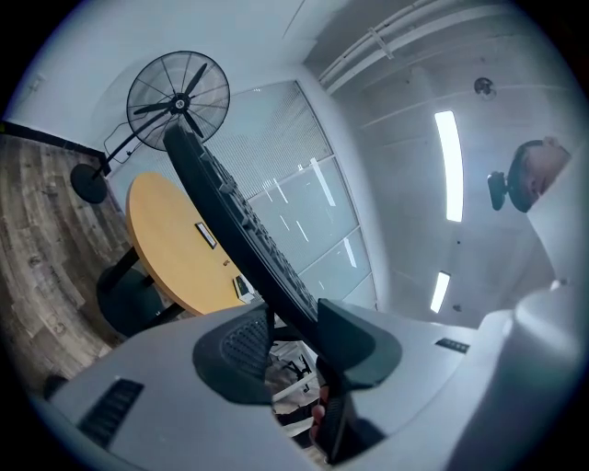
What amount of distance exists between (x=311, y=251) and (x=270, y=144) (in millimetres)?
1294

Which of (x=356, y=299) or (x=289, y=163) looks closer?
(x=289, y=163)

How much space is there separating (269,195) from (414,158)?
6.374ft

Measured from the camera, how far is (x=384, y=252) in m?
2.44

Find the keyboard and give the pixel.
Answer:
[225, 199]

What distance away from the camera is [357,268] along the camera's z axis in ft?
7.18

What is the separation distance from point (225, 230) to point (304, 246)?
1595 millimetres

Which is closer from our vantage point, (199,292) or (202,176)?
(202,176)

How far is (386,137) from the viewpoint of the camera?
153.0 cm

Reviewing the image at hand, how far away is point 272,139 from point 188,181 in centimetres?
150.9

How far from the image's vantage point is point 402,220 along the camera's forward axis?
6.566 ft

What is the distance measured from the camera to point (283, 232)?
1.51 meters

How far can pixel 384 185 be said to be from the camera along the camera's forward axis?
1.94 metres

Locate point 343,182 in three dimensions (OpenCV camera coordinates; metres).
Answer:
(0.623, -0.685, 1.687)

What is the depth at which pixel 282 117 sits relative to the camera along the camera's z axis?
120.3cm

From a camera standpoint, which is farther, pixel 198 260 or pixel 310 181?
pixel 310 181

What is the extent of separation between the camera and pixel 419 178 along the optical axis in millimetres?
1460

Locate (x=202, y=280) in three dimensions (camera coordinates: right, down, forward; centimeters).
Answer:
(-39.0, 18.9, 50.8)
